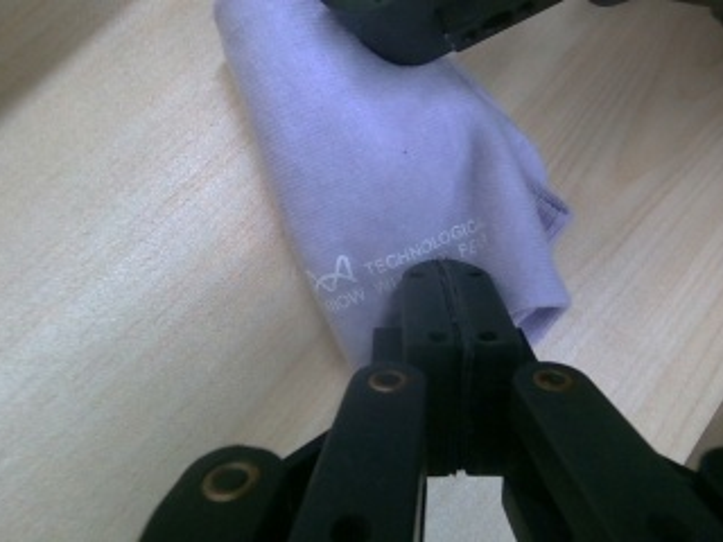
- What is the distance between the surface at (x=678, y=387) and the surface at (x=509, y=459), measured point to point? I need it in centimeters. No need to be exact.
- 10 centimeters
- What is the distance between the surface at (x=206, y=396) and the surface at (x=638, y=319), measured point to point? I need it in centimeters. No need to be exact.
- 12 centimeters
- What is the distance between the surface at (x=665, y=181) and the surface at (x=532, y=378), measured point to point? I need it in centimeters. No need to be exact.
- 11 centimeters
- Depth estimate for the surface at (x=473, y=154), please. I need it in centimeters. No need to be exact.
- 9 centimeters
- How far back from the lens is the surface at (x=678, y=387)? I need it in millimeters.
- 139 millimeters
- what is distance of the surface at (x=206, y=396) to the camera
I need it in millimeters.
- 110 millimeters
